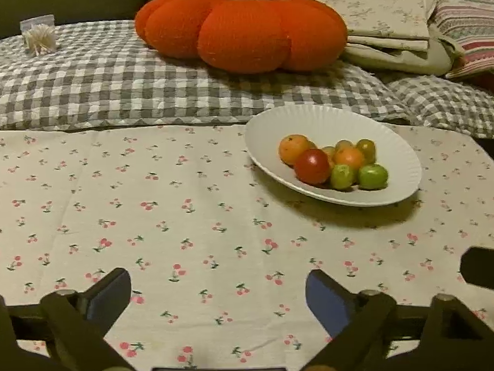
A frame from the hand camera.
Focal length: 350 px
Side to side, the width of the red tomato at (311, 167) is about four centimetres.
In the depth comparison of the big orange pumpkin cushion at (236, 31) and the cherry-print cloth at (218, 246), the closer one is the cherry-print cloth.
The white ribbed plate at (326, 125) is at a depth of forty-five centimetres.
